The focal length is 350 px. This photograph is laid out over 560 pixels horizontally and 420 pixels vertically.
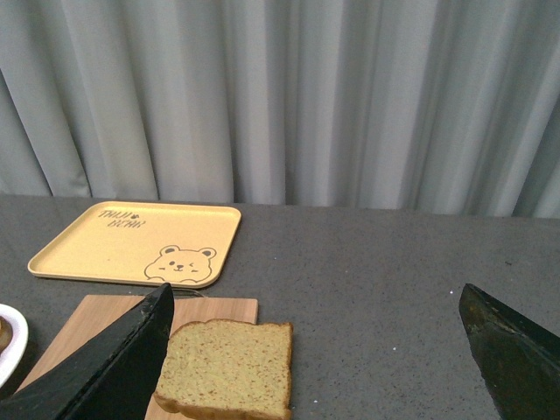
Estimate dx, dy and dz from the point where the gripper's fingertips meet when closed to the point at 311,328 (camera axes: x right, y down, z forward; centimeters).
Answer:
(3.3, 12.6, 35.1)

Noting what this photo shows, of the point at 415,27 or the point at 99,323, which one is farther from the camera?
the point at 415,27

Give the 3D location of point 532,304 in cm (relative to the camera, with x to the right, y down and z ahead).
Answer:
(35.5, 12.8, 48.6)

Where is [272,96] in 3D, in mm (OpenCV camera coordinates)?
(-15, -216, 638)

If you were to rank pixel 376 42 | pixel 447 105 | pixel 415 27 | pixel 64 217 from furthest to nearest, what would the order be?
pixel 64 217
pixel 447 105
pixel 376 42
pixel 415 27

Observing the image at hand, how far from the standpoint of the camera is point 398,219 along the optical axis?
0.698 m

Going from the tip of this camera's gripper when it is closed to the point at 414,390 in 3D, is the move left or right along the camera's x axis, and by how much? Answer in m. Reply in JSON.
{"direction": "right", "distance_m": 0.137}

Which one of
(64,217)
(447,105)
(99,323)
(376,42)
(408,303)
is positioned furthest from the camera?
(64,217)

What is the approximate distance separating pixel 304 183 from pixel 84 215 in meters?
0.451

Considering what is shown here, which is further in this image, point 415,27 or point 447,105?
point 447,105

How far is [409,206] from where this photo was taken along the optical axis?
2.508ft

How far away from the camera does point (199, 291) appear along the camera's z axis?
0.516m

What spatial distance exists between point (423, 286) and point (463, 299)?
45.9 cm

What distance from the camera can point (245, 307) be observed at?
1.528 ft

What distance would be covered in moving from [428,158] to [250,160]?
0.366 metres

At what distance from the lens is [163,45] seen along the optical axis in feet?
1.953

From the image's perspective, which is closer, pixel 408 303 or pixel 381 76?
pixel 408 303

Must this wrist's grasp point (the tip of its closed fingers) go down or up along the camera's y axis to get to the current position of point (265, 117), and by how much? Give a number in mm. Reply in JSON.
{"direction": "up", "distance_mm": 205}

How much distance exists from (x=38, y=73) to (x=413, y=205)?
0.781 metres

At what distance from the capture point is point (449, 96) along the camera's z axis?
0.645 metres

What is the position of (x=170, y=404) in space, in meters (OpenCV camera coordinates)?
(-0.108, 0.186, 0.338)

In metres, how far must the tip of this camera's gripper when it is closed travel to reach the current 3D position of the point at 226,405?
0.291

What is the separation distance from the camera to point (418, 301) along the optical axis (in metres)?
0.493

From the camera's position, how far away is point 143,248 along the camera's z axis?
23.81 inches

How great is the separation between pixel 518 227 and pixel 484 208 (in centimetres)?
9.1

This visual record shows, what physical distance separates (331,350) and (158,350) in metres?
0.368

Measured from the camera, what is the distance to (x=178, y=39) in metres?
0.575
